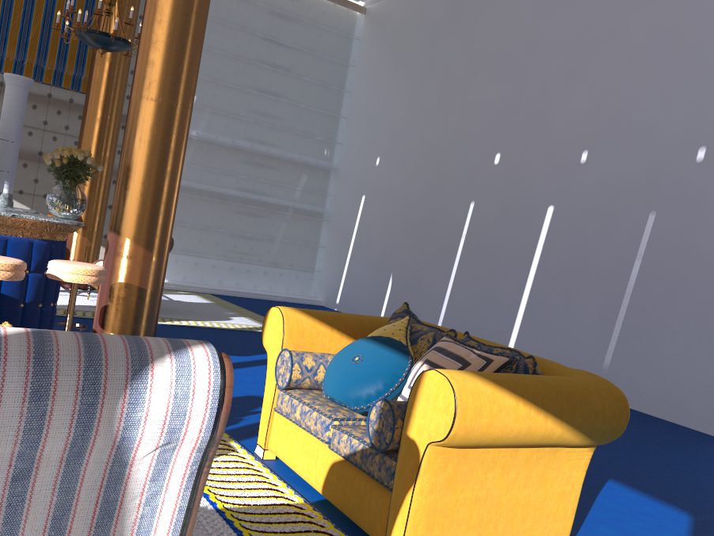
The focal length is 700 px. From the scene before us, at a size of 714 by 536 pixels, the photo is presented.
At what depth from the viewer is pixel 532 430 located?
272cm

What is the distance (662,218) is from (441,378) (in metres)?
5.75

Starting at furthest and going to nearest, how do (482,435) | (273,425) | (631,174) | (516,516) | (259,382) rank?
1. (631,174)
2. (259,382)
3. (273,425)
4. (516,516)
5. (482,435)

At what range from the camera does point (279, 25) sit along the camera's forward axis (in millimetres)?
12580

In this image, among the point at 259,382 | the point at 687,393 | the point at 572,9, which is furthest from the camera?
the point at 572,9

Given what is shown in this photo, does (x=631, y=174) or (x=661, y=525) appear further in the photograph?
(x=631, y=174)

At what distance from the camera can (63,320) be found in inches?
284

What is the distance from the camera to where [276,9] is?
12511 mm

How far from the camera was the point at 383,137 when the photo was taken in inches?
486

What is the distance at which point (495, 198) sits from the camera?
31.8 feet

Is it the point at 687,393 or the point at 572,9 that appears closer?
the point at 687,393

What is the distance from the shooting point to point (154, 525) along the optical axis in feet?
4.83

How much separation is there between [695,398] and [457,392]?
17.5 ft

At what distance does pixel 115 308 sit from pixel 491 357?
3.56 m

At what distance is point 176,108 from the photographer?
568 cm

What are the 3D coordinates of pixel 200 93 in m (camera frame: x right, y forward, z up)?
(-2.65, 12.00, 2.95)

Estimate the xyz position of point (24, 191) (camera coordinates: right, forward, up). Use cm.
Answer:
(-508, 1095, 117)

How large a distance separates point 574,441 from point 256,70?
10.8 m

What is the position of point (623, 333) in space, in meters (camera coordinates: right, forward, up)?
(2.95, 7.69, -0.72)

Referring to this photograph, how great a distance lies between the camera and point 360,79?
523 inches

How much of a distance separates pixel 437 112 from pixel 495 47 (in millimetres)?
1428

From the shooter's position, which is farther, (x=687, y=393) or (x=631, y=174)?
(x=631, y=174)

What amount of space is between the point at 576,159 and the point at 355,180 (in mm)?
5192
